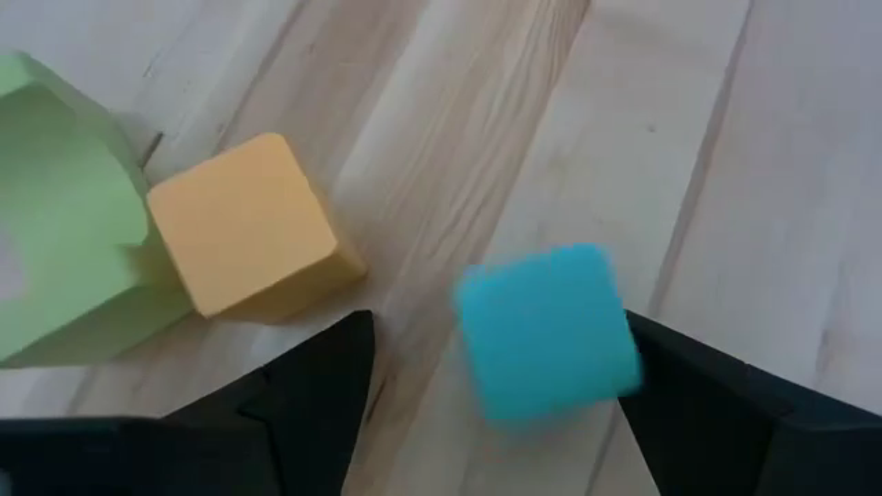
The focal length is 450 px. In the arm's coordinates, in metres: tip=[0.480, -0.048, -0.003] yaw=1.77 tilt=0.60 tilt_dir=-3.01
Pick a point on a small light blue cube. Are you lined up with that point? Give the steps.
Small light blue cube: at (546, 331)
Going straight down, the gripper lands at: (486, 330)
Error right in the image ≈ 0.007 m
Error up in the image ≈ -0.002 m
Image right, in the arm's axes = (cos(yaw), sin(yaw)) = (cos(1.77), sin(1.77)) = (-0.198, 0.980)
Image up, in the arm's axes = (-sin(yaw), cos(yaw)) = (-0.980, -0.198)
Move = error right × image right + error up × image up = 0.007 × (-0.198, 0.980) + (-0.002) × (-0.980, -0.198) = (0.001, 0.007) m
Target = tip + move = (0.480, -0.048) + (0.001, 0.007) = (0.481, -0.041) m
Distance to move = √(0.001² + 0.007²) = 0.007 m
Lined up (within 0.02 m)? 0.007 < 0.02, so yes
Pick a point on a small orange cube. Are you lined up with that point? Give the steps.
Small orange cube: at (244, 225)
Going straight down, the gripper lands at: (486, 330)
Error right in the image ≈ -0.048 m
Error up in the image ≈ 0.017 m
Image right, in the arm's axes = (cos(yaw), sin(yaw)) = (cos(1.77), sin(1.77)) = (-0.198, 0.980)
Image up, in the arm's axes = (-sin(yaw), cos(yaw)) = (-0.980, -0.198)
Move = error right × image right + error up × image up = -0.048 × (-0.198, 0.980) + 0.017 × (-0.980, -0.198) = (-0.007, -0.050) m
Target = tip + move = (0.480, -0.048) + (-0.007, -0.050) = (0.473, -0.098) m
Distance to move = √((-0.007)² + (-0.050)²) = 0.050 m
Lined up (within 0.02 m)? 0.050 ≥ 0.02, so no
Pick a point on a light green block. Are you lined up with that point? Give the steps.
Light green block: at (62, 240)
Going straight down, the gripper lands at: (486, 330)
Error right in the image ≈ -0.096 m
Error up in the image ≈ 0.019 m
Image right, in the arm's axes = (cos(yaw), sin(yaw)) = (cos(1.77), sin(1.77)) = (-0.198, 0.980)
Image up, in the arm's axes = (-sin(yaw), cos(yaw)) = (-0.980, -0.198)
Move = error right × image right + error up × image up = -0.096 × (-0.198, 0.980) + 0.019 × (-0.980, -0.198) = (0.000, -0.098) m
Target = tip + move = (0.480, -0.048) + (0.000, -0.098) = (0.480, -0.146) m
Distance to move = √(0.000² + (-0.098)²) = 0.098 m
Lined up (within 0.02 m)? 0.098 ≥ 0.02, so no
